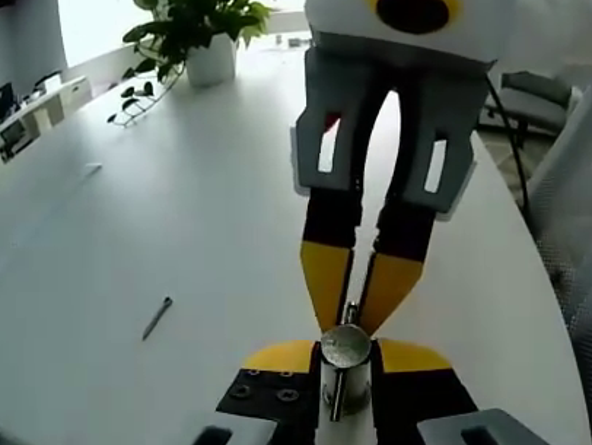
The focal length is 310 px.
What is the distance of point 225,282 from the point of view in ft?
0.743

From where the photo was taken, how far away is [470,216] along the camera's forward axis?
0.811 ft

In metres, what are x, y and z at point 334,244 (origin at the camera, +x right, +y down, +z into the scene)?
(0.015, 0.009, 0.123)

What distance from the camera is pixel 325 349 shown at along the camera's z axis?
0.114 metres

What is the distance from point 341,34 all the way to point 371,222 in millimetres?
185

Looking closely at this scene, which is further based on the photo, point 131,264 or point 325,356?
point 131,264

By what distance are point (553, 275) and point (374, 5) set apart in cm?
25.8

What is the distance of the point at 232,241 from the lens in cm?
26.0

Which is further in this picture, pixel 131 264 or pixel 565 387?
pixel 131 264

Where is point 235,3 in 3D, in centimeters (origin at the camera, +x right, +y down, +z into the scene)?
(-16.8, -52.2, 60.4)

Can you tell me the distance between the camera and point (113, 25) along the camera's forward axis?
2338mm

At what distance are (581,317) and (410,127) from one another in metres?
0.209

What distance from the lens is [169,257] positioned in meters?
0.253

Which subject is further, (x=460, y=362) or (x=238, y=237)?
(x=238, y=237)

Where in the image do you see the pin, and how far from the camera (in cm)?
[337, 399], 12.2 cm

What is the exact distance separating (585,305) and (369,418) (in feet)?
0.615

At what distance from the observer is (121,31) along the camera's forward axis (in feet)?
7.788

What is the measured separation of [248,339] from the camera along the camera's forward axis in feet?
0.615
